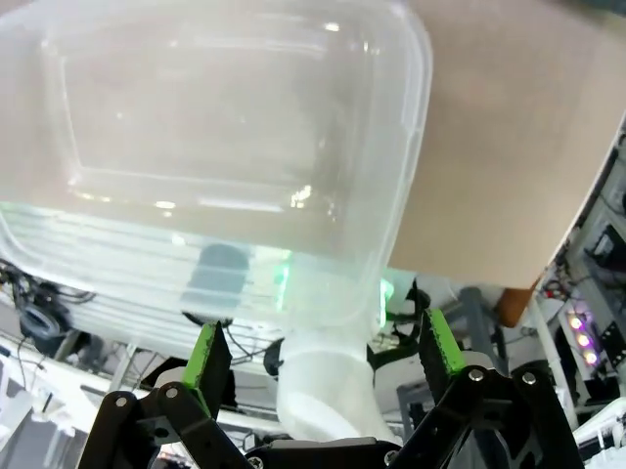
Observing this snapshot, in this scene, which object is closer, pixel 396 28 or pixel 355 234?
pixel 396 28

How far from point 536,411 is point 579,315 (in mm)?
1964

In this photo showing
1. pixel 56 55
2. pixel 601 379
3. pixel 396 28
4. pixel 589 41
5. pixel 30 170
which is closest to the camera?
pixel 396 28

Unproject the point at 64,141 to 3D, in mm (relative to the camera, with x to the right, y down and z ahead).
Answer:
(-240, -97, 273)

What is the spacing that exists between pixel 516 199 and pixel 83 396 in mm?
1024

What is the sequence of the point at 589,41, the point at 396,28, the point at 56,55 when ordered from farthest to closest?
the point at 56,55
the point at 589,41
the point at 396,28

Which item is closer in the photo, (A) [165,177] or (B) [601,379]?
(A) [165,177]

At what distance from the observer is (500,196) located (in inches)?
10.94

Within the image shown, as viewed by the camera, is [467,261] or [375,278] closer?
[375,278]

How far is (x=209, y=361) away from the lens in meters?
0.123

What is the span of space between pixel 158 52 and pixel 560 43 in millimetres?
305

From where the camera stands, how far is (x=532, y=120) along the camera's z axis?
232mm

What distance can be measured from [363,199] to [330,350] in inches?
6.75

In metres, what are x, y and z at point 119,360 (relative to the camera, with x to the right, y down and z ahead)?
(-0.471, 0.288, 0.743)

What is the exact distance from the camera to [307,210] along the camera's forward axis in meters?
0.305

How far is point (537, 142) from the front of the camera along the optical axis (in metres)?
0.243

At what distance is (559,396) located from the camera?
1.058 meters

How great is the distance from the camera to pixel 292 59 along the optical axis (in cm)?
22.6

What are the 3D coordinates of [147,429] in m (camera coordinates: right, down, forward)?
(-0.052, 0.059, 0.092)

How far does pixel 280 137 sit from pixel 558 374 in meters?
1.498

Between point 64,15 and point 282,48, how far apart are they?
196 millimetres

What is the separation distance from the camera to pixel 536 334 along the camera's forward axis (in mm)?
1671

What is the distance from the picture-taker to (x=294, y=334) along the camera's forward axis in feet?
1.317
